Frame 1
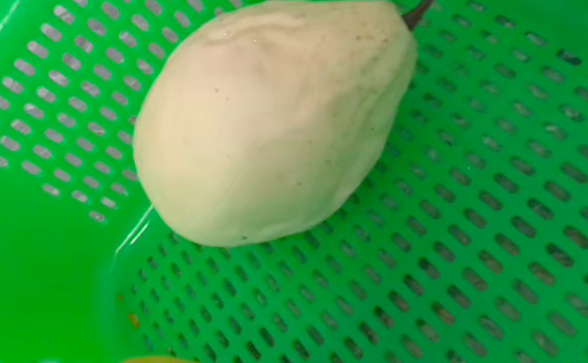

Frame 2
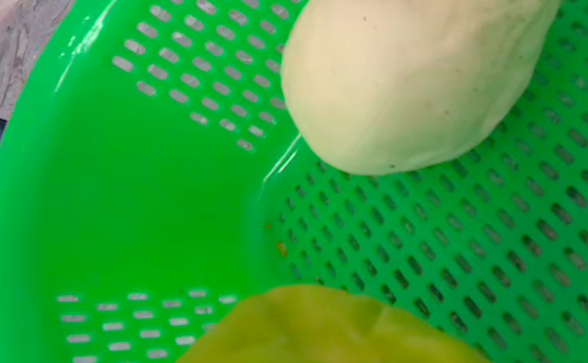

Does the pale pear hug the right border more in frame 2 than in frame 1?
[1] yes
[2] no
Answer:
[1] yes
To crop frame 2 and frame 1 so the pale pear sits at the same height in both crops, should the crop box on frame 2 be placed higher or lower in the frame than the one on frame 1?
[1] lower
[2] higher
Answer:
[2] higher
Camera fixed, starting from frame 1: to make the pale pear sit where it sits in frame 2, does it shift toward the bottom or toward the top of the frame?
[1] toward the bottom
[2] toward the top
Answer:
[2] toward the top
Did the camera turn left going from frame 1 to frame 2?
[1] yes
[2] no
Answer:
[1] yes
